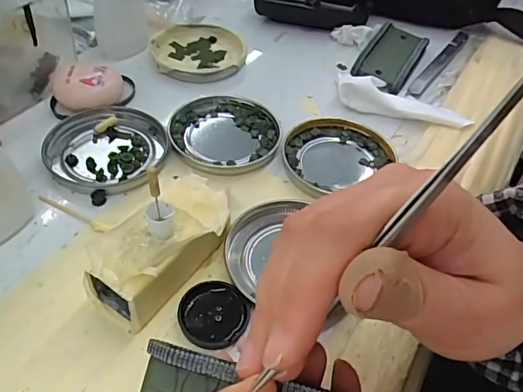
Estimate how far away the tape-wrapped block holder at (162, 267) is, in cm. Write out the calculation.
Endpoints: (221, 190), (104, 314)
True span ≈ 8.9 cm
Span in pixels = √((221 - 104)² + (314 - 190)²) = 170 px
Focal length ≈ 480 px
Distance = focal length × true span / span in pixels = 480 × 8.9 / 170 = 25.1 cm
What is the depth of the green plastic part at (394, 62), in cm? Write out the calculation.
Endpoints: (424, 37), (391, 93)
True span ≈ 5.8 cm
Span in pixels = √((424 - 391)² + (93 - 37)²) = 65 px
Distance = focal length × true span / span in pixels = 480 × 5.8 / 65 = 42.8 cm
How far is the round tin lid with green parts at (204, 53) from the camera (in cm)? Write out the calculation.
Endpoints: (151, 53), (246, 53)
True span ≈ 8.4 cm
Span in pixels = 246 - 151 = 95 px
Distance = focal length × true span / span in pixels = 480 × 8.4 / 95 = 42.4 cm
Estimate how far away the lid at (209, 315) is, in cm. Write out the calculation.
Endpoints: (177, 315), (250, 315)
True span ≈ 3.7 cm
Span in pixels = 250 - 177 = 73 px
Distance = focal length × true span / span in pixels = 480 × 3.7 / 73 = 24.3 cm
